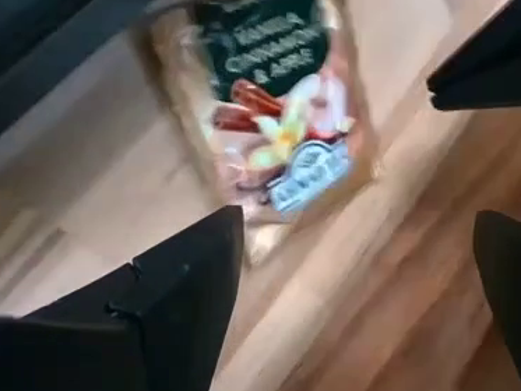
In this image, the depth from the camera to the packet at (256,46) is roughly 0.125 metres.
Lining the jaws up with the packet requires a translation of 0.030 metres to the left and 0.040 metres up.
